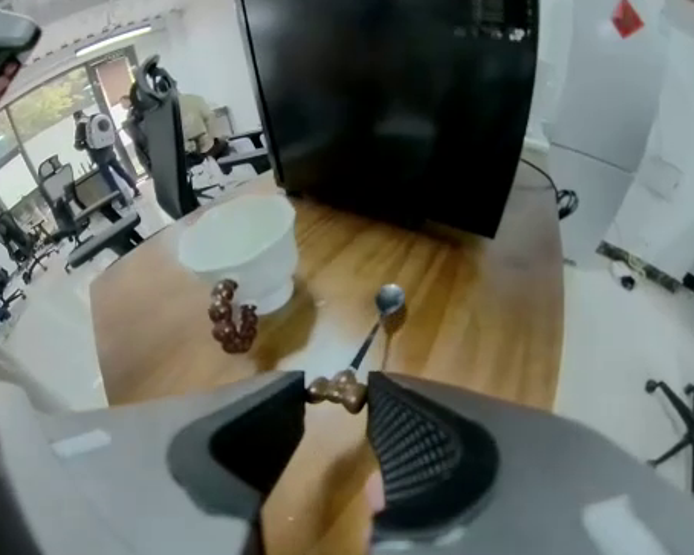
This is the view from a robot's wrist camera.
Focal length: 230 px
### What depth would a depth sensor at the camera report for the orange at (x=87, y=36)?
no orange in this image

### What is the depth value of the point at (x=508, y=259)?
approx. 9.5 in

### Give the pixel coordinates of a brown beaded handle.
(x=225, y=317)

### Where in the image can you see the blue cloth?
no blue cloth in this image

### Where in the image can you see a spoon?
(x=378, y=317)

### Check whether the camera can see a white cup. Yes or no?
yes

